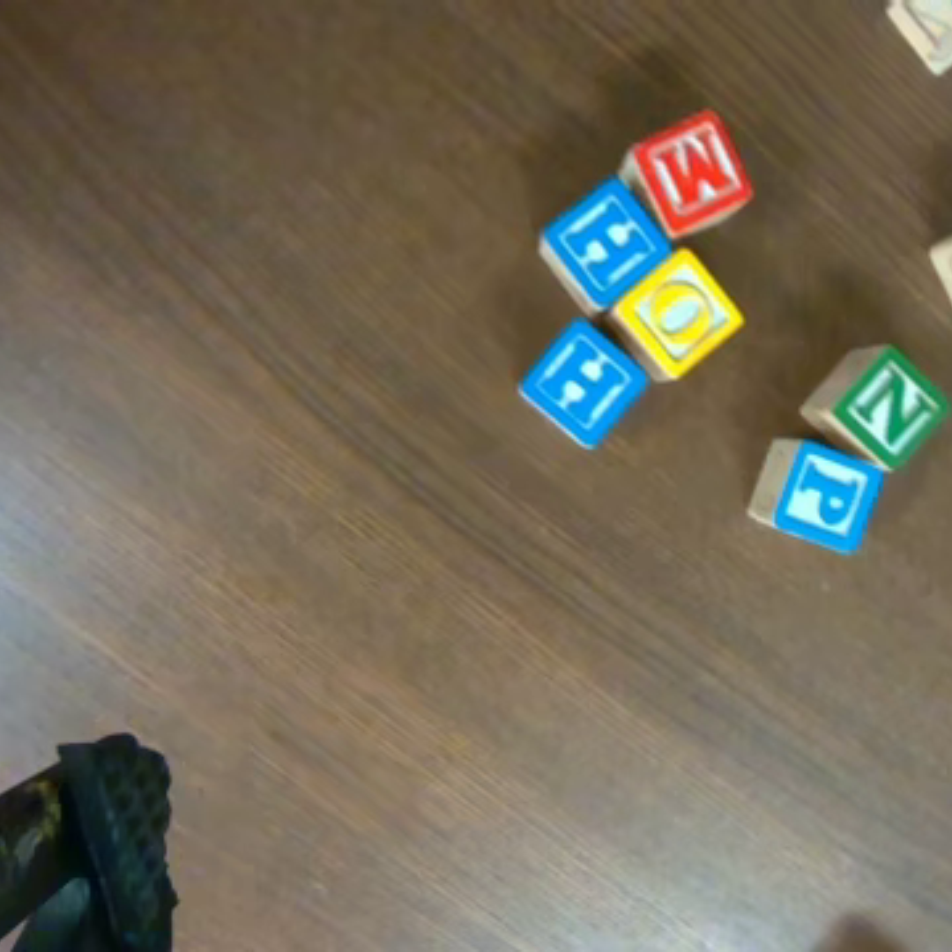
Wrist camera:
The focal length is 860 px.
the blue block at 583,384 - width: 29 mm
depth of the blue block at 583,384: 272 mm
